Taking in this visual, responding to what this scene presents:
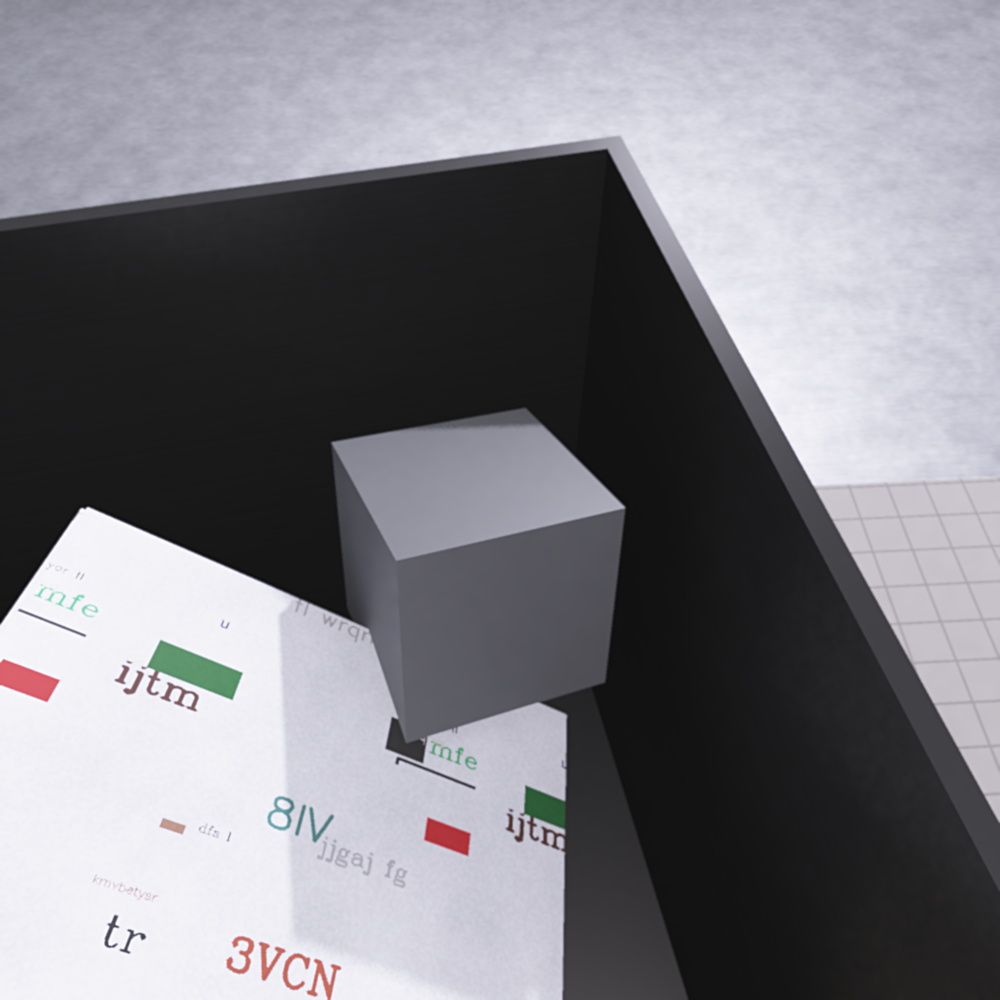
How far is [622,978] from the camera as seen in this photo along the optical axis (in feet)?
0.980

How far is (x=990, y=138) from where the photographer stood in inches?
67.67

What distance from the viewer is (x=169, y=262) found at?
0.212 meters

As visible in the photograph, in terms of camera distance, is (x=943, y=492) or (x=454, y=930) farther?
(x=943, y=492)

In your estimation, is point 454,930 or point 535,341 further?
point 535,341

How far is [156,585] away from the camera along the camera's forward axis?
0.175 metres

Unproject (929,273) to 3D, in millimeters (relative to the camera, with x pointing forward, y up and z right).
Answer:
(1480, 387, 734)

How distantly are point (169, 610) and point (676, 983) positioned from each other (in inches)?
9.01

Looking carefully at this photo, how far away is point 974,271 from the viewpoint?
4.864 feet

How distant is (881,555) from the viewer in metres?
0.406

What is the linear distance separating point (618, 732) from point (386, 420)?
0.148 meters

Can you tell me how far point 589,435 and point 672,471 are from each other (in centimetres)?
7.7

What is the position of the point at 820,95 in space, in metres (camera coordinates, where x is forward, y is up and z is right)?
(1.815, 0.848, 0.672)

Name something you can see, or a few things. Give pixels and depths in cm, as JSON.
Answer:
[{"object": "block", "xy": [477, 566], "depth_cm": 16.5}]

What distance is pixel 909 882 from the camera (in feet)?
0.444

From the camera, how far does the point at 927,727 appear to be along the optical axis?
12.6cm

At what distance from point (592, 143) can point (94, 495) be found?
183mm

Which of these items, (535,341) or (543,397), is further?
(543,397)
